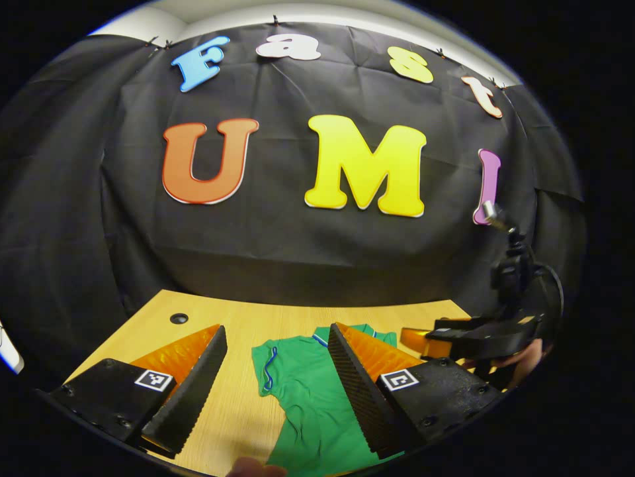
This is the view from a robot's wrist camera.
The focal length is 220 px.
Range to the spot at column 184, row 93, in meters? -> 0.405
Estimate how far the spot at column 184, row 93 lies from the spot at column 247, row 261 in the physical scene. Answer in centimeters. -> 63.5
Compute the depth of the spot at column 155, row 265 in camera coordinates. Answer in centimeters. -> 49.4
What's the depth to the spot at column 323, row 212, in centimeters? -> 52.4
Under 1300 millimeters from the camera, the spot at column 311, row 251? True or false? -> True.
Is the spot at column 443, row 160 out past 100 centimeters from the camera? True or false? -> False.
